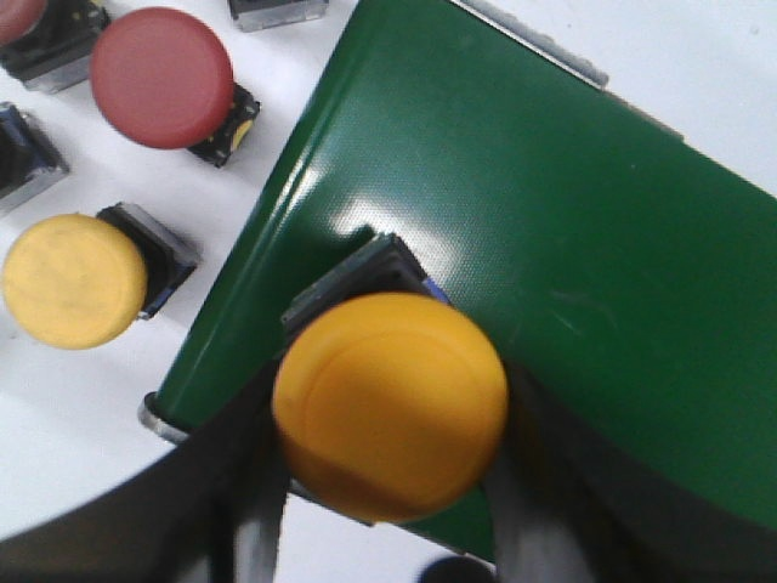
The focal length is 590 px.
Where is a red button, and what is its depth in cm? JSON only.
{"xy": [163, 81], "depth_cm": 16.4}
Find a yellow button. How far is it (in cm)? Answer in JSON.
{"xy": [74, 272], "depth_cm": 16.7}
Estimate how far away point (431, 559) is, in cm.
27.1
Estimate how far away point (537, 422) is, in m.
0.09
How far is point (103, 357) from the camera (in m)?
0.24
